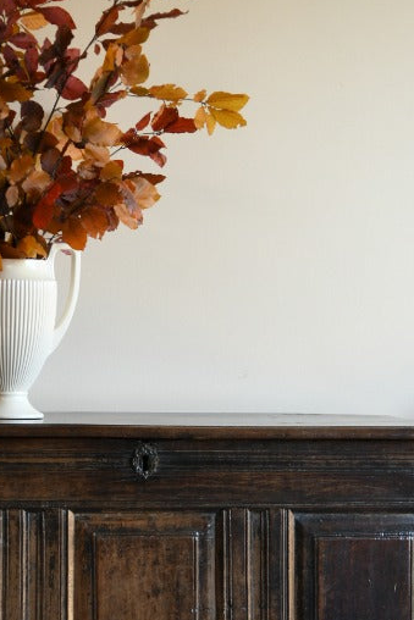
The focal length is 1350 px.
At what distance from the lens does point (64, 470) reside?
2.45m

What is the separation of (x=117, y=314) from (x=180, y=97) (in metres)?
0.55

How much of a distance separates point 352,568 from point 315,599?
92 mm

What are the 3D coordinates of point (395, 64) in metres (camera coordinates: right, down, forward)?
(0.43, -0.56, 3.18)

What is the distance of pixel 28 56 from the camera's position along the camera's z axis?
8.92ft

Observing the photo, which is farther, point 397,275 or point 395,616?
point 397,275

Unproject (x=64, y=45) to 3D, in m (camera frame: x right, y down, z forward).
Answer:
(-0.28, -0.52, 2.71)

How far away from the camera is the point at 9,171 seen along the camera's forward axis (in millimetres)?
2596

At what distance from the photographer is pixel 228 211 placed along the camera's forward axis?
3.09 m

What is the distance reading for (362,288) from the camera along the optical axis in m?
3.13

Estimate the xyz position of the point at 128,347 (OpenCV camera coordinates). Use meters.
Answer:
(-0.18, 0.08, 3.03)

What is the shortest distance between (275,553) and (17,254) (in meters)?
0.76

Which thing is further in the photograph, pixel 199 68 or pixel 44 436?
pixel 199 68

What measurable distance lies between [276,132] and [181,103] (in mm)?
254

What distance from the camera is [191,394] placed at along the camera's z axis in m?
3.04

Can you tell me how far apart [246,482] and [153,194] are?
61 centimetres

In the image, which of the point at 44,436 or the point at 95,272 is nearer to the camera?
the point at 44,436

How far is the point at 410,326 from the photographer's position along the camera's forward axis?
3146mm

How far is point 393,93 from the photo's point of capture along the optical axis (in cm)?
317

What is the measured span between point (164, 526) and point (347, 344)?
0.82 m

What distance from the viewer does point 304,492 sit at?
252cm
